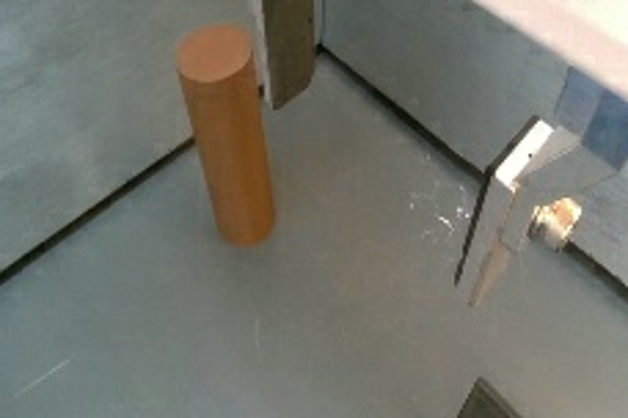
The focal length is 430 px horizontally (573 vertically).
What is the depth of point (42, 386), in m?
0.245
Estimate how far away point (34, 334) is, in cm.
26.1
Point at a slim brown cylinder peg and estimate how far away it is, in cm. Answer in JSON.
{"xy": [216, 64], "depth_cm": 22.0}
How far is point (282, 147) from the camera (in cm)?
34.0
